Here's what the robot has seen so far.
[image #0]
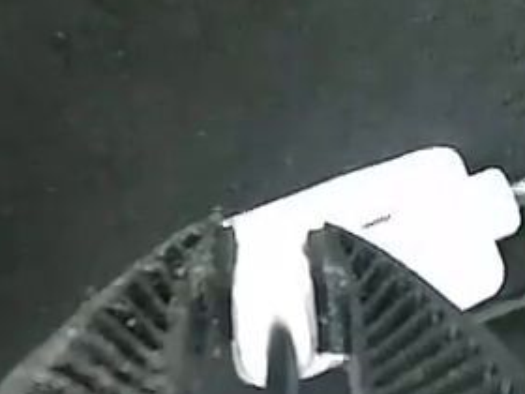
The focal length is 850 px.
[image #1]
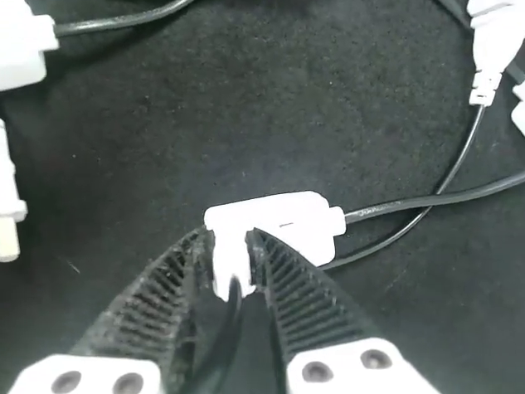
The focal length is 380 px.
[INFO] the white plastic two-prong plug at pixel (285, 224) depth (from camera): 140 mm
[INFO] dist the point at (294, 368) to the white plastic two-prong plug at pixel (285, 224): 69 mm
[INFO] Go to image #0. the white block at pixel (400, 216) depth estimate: 141 mm
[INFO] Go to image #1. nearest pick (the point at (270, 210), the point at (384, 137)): The point at (270, 210)
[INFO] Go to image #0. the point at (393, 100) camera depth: 165 mm
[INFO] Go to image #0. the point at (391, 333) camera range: 106 mm
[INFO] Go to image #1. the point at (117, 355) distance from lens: 78 mm
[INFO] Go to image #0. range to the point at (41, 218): 168 mm
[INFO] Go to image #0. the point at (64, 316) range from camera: 168 mm
